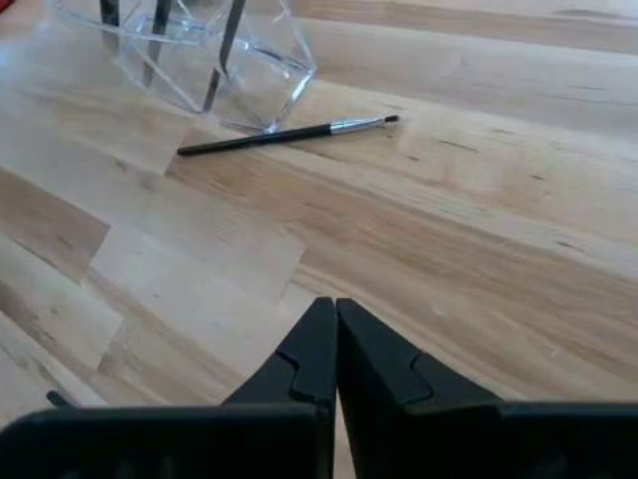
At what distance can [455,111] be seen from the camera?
225 mm

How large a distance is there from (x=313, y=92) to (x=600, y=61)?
0.146 m

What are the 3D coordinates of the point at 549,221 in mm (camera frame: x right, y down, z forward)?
(100, -8, 192)

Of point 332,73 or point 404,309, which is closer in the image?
point 404,309

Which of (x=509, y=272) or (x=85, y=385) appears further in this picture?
(x=85, y=385)

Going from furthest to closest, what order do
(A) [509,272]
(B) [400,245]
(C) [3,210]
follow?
(C) [3,210], (B) [400,245], (A) [509,272]

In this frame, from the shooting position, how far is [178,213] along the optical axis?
0.865 feet

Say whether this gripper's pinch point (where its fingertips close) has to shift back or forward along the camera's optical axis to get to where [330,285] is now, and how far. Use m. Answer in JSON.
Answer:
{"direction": "forward", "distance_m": 0.106}

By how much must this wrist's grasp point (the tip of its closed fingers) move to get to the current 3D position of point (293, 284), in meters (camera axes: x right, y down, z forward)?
(-0.019, 0.004, 0.113)

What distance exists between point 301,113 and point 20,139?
0.846 ft

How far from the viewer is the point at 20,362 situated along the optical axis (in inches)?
10.49

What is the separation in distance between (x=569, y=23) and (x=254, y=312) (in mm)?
216

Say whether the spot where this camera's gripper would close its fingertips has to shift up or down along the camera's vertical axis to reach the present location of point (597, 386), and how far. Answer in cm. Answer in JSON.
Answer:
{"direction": "down", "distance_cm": 3.7}

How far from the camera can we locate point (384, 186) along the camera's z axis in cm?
22.3

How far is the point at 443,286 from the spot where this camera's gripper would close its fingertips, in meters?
0.102

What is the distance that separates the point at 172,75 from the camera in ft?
1.018

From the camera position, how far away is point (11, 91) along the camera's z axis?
38.0 centimetres

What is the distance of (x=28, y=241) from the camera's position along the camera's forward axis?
0.302 meters

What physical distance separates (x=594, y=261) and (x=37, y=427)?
0.201m

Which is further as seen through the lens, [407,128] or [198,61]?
[198,61]

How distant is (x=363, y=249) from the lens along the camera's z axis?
21.6 cm

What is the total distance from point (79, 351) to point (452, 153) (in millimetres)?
242

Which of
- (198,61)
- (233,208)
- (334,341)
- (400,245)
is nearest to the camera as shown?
(334,341)

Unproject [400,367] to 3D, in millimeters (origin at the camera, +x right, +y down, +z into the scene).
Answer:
(13, 21, 70)

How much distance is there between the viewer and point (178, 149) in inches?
11.04

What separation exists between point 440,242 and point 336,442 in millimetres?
101

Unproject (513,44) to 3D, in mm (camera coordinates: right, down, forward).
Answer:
(100, -101, 226)
